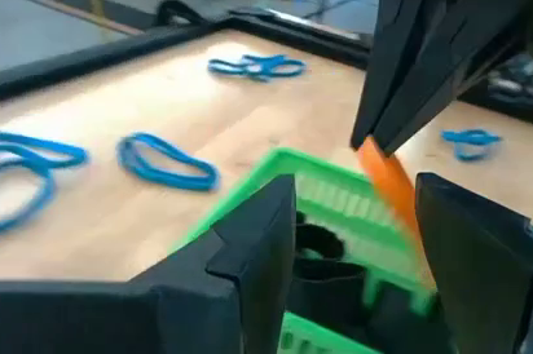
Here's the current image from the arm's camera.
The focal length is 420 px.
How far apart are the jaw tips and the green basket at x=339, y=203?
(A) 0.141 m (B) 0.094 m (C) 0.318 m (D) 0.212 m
(A)
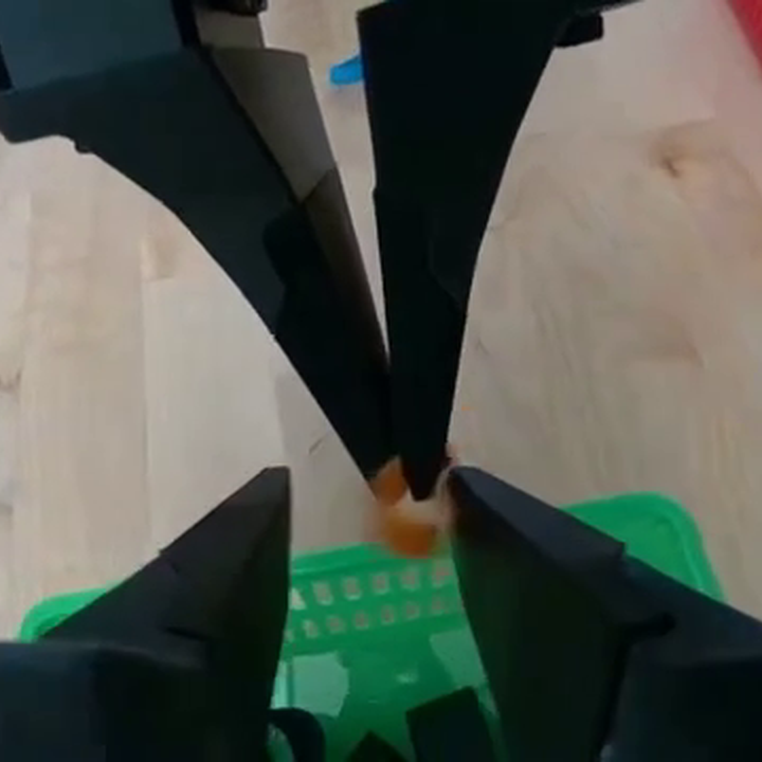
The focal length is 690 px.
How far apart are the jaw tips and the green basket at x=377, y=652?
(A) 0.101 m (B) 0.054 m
(A)
